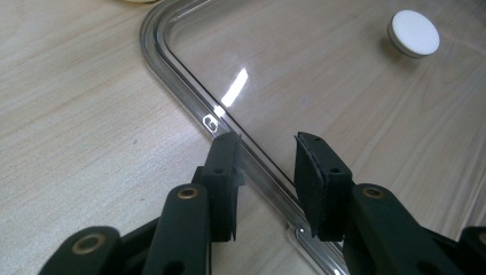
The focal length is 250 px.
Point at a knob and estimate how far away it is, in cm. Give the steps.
Pixel: (414, 33)
Endpoints: (391, 19), (435, 49)
Apparent size = √((435 - 391)² + (49 - 19)²) = 53 px
Actual size ≈ 3.6 cm
Depth = focal length · actual size / apparent size = 250 · 3.6 / 53 = 17.0 cm
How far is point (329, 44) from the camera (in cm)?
16.5
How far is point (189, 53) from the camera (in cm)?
13.2
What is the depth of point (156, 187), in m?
0.103
